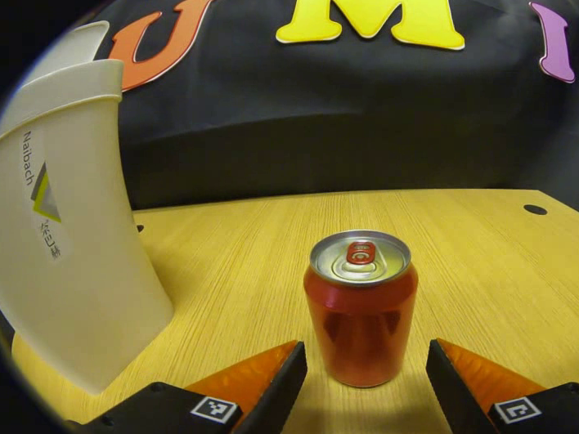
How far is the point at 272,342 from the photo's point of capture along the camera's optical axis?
195 mm

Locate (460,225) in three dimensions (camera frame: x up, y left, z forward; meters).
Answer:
(-0.010, -0.253, 0.329)

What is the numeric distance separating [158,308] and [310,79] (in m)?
0.437

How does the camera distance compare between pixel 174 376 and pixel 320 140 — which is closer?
pixel 174 376

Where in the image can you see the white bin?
[65, 252]

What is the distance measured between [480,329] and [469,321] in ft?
0.044

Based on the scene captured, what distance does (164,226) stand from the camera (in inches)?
19.56

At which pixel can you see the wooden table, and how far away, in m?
(546, 293), 0.159 m

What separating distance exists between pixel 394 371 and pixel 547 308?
6.90 inches

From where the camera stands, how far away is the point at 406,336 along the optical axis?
12.6 cm

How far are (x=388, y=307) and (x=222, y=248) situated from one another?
1.001 ft

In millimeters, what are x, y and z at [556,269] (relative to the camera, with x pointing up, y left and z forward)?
(-66, -315, 185)

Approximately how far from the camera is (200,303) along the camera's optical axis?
0.261 metres

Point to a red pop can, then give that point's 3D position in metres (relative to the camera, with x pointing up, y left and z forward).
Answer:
(361, 309), at (-0.048, -0.031, 0.108)

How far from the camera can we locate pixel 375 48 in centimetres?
35.6

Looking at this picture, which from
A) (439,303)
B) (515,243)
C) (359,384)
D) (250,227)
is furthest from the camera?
(250,227)

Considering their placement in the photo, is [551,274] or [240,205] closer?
[551,274]

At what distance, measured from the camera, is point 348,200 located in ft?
1.557

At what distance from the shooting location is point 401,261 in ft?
0.378

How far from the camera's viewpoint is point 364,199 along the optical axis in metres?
0.465
